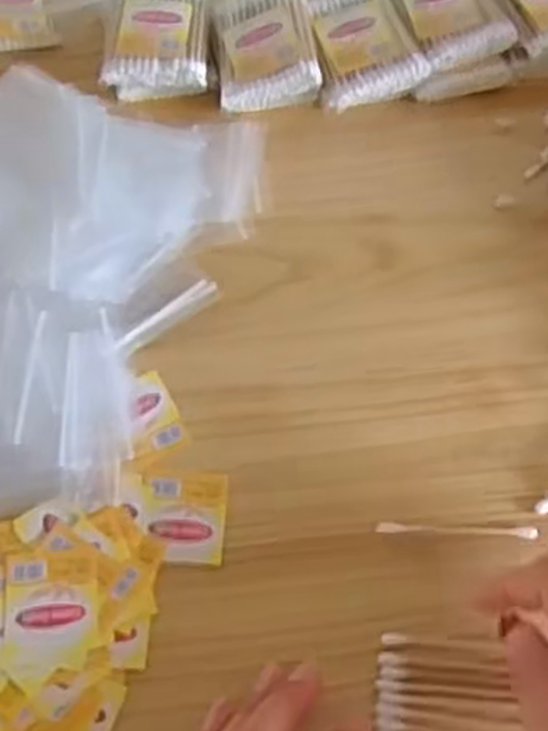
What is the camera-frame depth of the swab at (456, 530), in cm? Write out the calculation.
Opposite edges: (375, 528), (539, 533)
True size parallel to the image plane ≈ 7.3 cm
Size in pixels = sqrt((539 - 375)^2 + (533 - 528)^2) = 164 px
Focal length ≈ 970 px
Depth = focal length * true size / size in pixels = 970 * 7.3 / 164 = 43.2 cm
